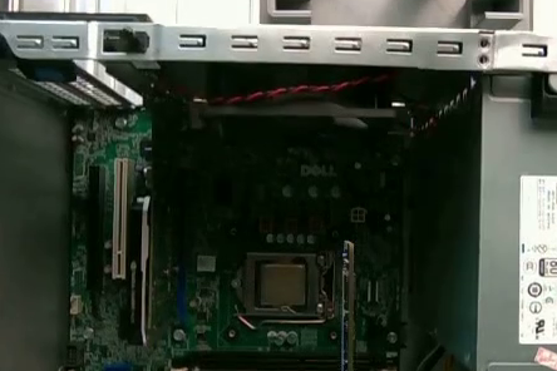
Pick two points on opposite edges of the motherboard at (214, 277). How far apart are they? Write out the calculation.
True span ≈ 24.2 cm
Opposite edges: (72, 272), (402, 285)
Span in the image = √((402 − 72)² + (285 − 272)²) = 330 px
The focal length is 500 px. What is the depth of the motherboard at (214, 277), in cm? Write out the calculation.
Distance = focal length × true span / span in the image = 500 × 24.2 / 330 = 36.7 cm
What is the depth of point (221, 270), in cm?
36.6
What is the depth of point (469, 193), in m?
0.244
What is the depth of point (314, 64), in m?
0.212
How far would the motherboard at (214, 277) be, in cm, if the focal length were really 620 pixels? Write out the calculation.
Distance = focal length × true span / span in the image = 620 × 24.2 / 330 = 45.5 cm
